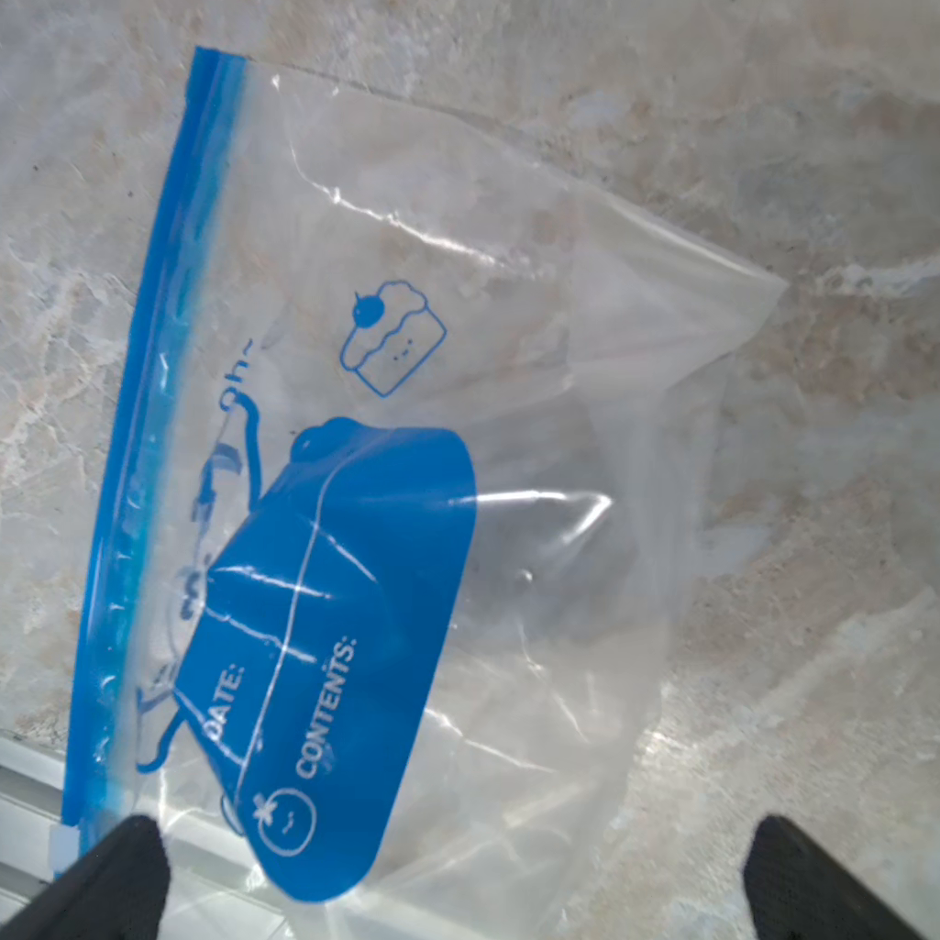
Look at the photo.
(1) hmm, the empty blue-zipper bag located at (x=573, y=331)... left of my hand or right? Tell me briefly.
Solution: Right, as far as I can tell.
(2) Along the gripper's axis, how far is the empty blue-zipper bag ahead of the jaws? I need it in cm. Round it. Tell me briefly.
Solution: The empty blue-zipper bag is 11 centimetres ahead.
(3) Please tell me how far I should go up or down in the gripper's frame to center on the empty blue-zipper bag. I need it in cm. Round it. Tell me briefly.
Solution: That's 5 centimetres up, gripper frame.
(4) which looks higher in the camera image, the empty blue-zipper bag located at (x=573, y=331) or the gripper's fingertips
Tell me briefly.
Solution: In the camera image, the empty blue-zipper bag located at (x=573, y=331) appears higher than the gripper's fingertips.
